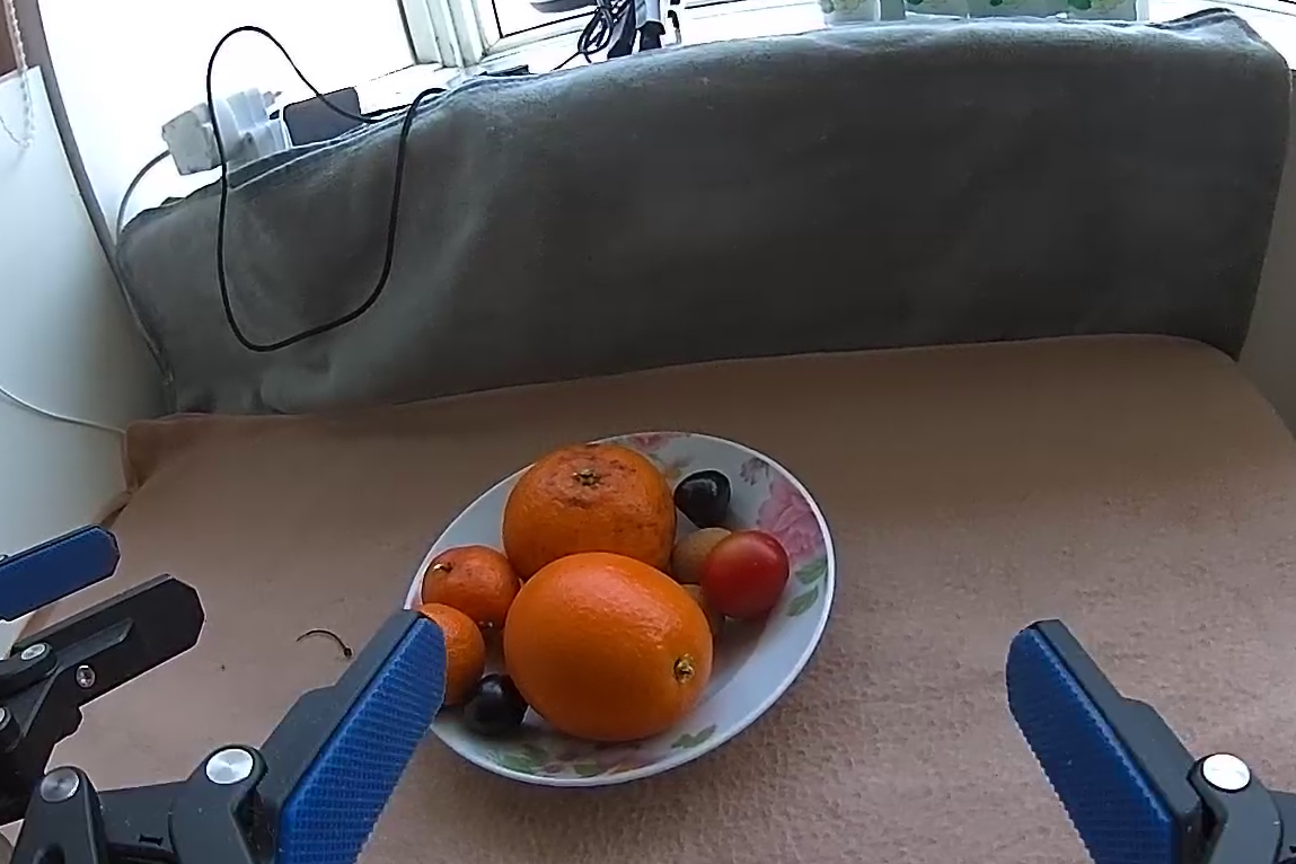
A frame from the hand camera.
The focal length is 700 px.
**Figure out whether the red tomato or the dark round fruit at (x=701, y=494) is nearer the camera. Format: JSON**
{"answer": "red tomato"}

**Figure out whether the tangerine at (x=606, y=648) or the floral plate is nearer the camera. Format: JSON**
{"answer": "tangerine"}

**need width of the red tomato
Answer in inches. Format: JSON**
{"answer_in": 1.2}

